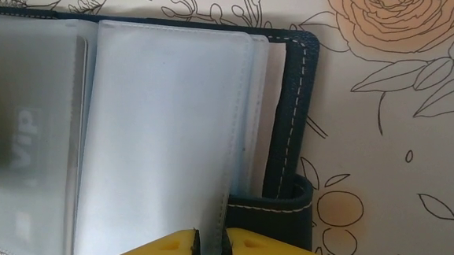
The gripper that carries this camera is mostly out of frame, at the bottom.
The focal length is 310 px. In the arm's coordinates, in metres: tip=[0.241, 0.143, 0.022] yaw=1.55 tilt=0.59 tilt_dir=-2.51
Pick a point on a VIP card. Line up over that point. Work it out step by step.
VIP card: pixel (28, 134)
Spot straight below the gripper: (211, 242)
Offset right in the image ≈ -0.074 m
Offset up in the image ≈ 0.033 m
Image right, in the arm's axes = (cos(yaw), sin(yaw)) = (cos(1.55), sin(1.55)) = (0.021, 1.000)
Image up, in the arm's axes = (-sin(yaw), cos(yaw)) = (-1.000, 0.021)
Move = offset right * image right + offset up * image up = -0.074 * (0.021, 1.000) + 0.033 * (-1.000, 0.021) = (-0.035, -0.073) m
Goal = tip + move = (0.241, 0.143) + (-0.035, -0.073) = (0.206, 0.070) m
Distance to move = sqrt((-0.035)^2 + (-0.073)^2) = 0.081 m
Lined up to begin with (within 0.02 m)? 0.081 >= 0.02, so no
